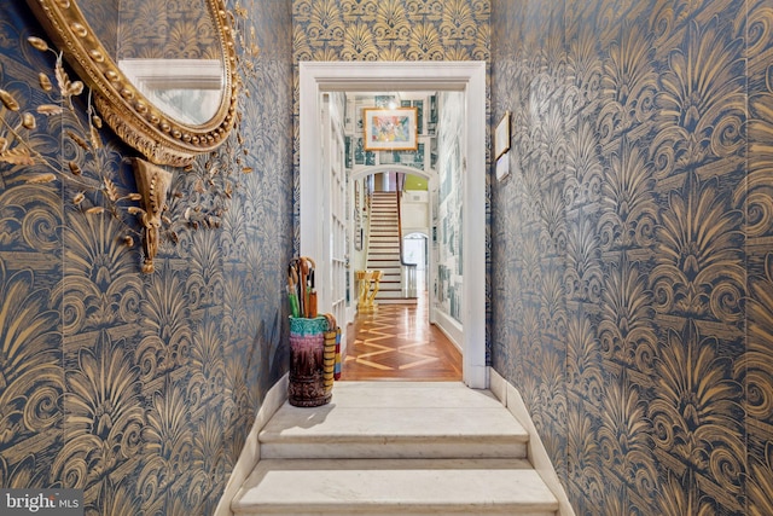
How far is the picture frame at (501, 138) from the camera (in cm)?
196.0
